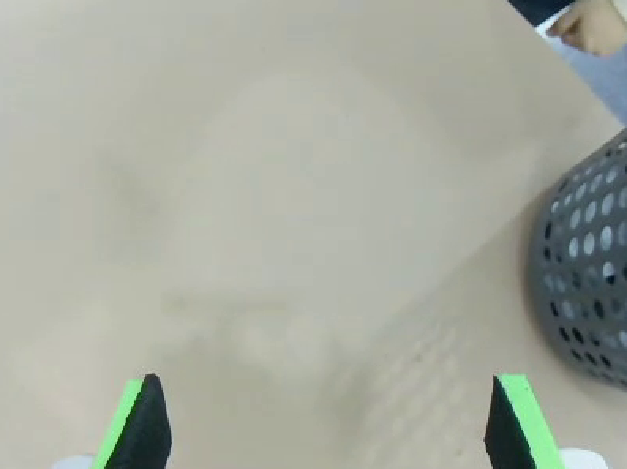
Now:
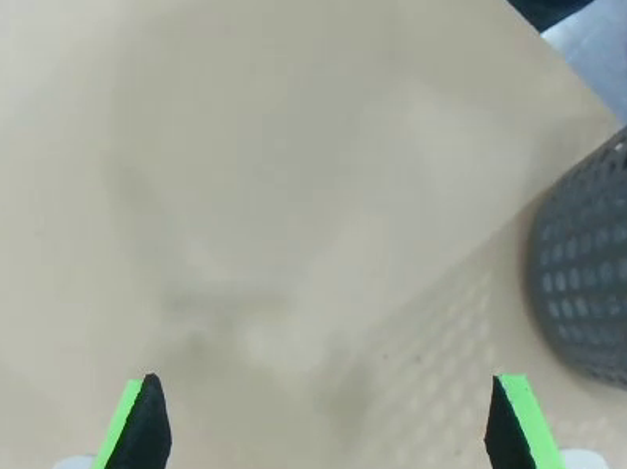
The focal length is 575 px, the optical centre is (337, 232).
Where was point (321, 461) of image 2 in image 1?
[322, 462]
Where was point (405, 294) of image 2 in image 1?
[406, 295]
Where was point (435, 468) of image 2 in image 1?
[435, 468]
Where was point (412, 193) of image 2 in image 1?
[414, 193]
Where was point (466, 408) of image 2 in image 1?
[467, 408]
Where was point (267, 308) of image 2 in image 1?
[268, 309]
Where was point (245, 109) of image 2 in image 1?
[246, 109]
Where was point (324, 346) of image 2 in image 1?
[325, 347]
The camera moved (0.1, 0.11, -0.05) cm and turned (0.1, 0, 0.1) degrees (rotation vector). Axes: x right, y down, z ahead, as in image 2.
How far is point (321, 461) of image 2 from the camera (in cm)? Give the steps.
Match in image 1: (322, 462)
Lens distortion: too large to triangulate
Estimated depth ~ 38.2 cm
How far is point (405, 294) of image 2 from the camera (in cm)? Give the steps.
Match in image 1: (406, 295)
Lens distortion: small
Corrected for the turn = (406, 295) rotated by (-0.1, 0, -0.1) degrees = (406, 296)
Disparity in y = 296 - 294 = 2 px, too small to triangulate
Estimated depth ~ 41.6 cm
